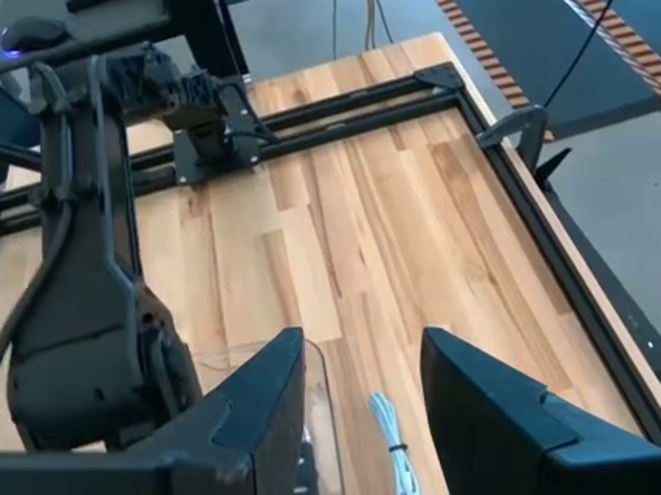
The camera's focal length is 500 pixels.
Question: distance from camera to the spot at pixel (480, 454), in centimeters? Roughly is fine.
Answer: 8 cm

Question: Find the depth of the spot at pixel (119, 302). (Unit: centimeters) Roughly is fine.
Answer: 24 cm

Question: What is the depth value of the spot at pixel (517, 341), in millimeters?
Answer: 550 mm

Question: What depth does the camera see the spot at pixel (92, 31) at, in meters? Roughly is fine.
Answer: 0.93 m

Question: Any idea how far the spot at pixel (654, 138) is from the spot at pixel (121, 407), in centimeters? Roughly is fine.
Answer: 201 cm

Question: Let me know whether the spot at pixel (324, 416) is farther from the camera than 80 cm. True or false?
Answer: false

